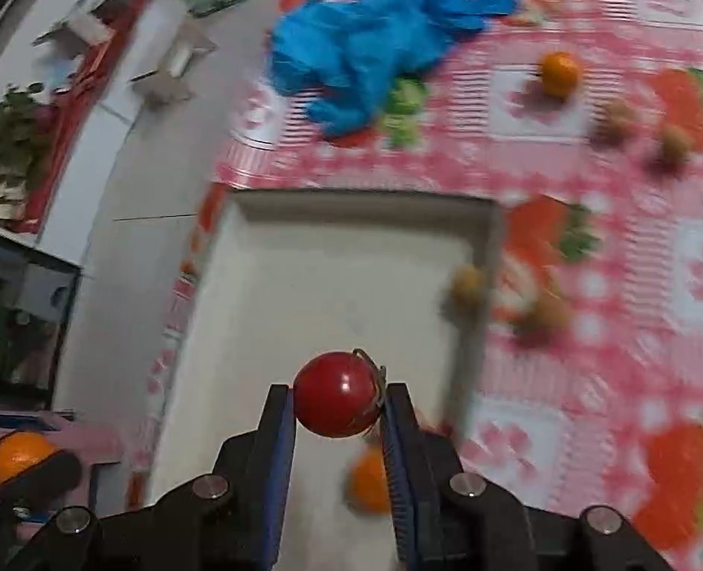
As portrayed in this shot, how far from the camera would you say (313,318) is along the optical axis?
1.026 ft

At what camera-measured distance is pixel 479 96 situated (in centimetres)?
31.2

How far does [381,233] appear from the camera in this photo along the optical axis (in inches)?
12.17

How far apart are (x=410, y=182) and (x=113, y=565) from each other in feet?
0.972

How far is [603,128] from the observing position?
0.862ft

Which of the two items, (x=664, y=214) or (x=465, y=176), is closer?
(x=664, y=214)

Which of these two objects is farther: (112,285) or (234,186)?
(112,285)

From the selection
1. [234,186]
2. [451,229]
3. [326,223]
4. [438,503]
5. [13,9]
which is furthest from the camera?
[13,9]

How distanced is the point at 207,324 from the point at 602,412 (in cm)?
27.9

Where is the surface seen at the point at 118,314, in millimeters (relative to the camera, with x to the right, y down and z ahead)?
(-720, 90, 1284)

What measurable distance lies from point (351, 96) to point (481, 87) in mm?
106

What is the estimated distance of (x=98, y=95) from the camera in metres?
1.307

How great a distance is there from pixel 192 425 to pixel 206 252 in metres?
0.135

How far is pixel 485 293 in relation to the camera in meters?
0.241

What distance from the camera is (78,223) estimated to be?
1331 mm

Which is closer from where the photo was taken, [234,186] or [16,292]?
[234,186]

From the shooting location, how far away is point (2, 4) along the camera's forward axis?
40.66 inches

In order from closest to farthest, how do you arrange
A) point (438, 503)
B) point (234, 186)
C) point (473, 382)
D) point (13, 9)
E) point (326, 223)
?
1. point (438, 503)
2. point (473, 382)
3. point (326, 223)
4. point (234, 186)
5. point (13, 9)

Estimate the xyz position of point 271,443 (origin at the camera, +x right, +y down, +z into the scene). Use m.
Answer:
(-0.016, 0.033, 0.089)

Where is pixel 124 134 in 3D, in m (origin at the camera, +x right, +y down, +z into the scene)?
(-0.817, -0.551, 1.443)

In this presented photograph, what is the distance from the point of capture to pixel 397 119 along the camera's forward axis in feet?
1.113

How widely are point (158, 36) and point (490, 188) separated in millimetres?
1647

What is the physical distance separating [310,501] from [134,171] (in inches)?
60.11
